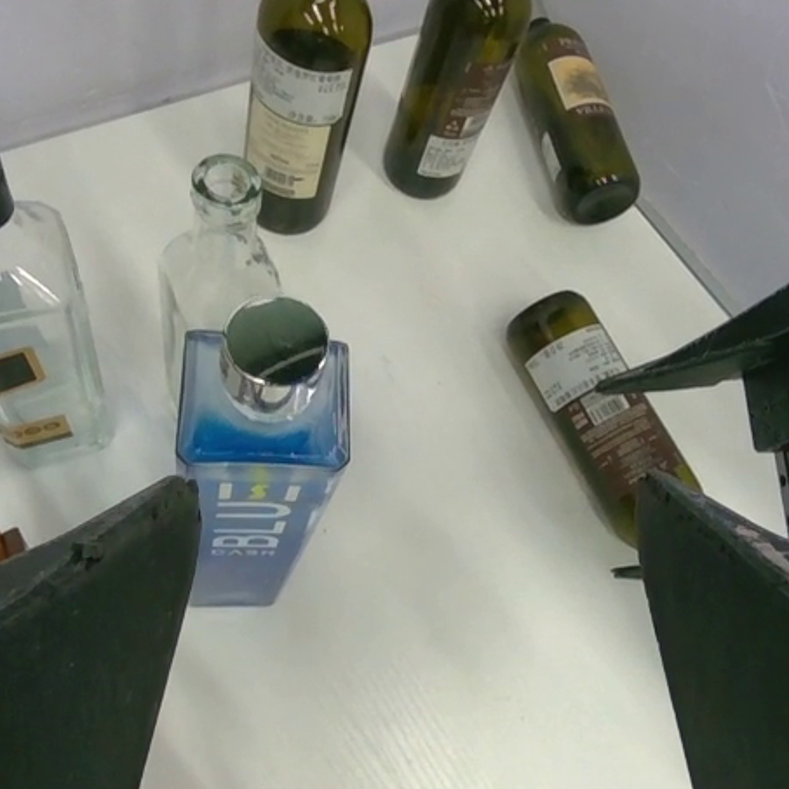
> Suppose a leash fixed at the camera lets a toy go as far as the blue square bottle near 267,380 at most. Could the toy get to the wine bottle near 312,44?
no
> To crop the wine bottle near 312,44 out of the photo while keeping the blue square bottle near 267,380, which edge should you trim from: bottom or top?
top
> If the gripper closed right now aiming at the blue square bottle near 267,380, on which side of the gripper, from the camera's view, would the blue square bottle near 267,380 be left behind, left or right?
left
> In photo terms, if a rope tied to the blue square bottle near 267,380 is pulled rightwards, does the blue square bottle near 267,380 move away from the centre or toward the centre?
toward the centre
